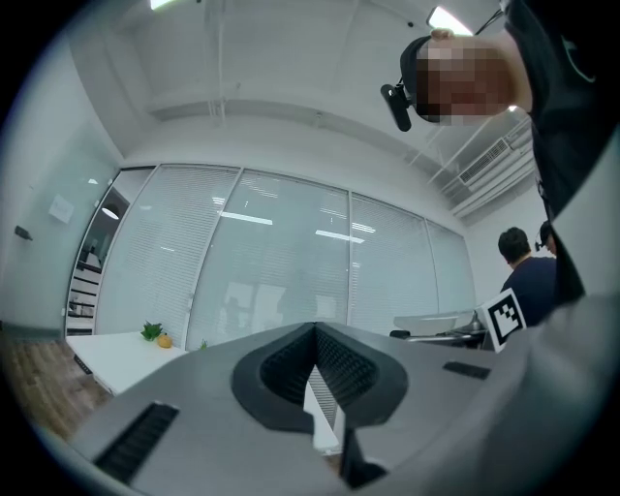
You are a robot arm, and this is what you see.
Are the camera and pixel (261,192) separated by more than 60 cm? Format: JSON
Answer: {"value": true}
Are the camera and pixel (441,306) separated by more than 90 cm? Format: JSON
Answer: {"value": true}
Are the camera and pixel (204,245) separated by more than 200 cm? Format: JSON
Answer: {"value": false}
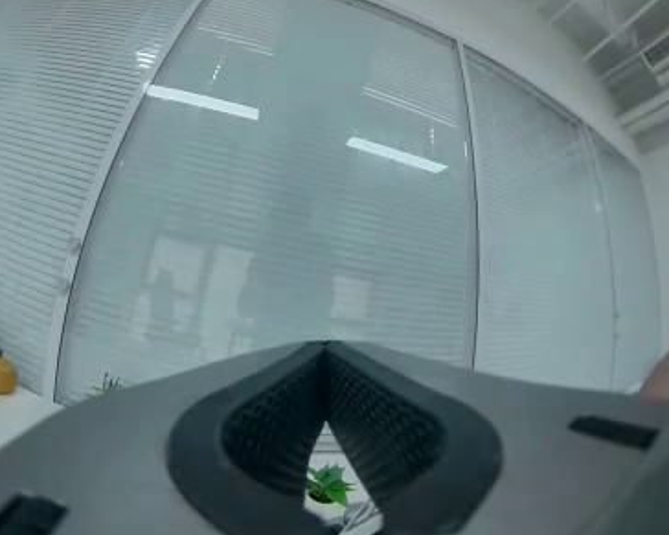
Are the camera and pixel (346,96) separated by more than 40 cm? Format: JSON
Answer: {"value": true}
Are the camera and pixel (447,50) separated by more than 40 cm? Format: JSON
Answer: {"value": true}
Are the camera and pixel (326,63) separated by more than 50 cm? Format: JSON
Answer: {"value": true}
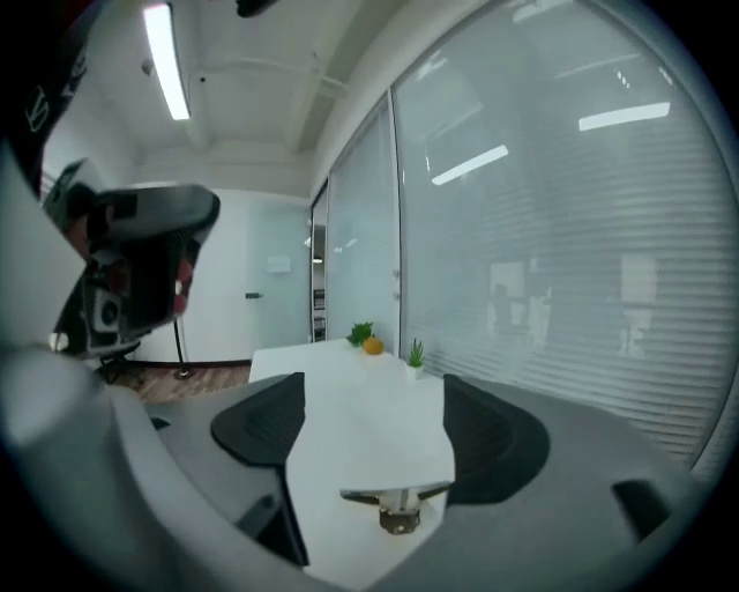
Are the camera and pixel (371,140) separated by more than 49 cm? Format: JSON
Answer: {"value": true}
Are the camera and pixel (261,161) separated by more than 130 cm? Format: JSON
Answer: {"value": true}
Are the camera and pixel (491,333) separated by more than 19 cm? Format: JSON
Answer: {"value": true}
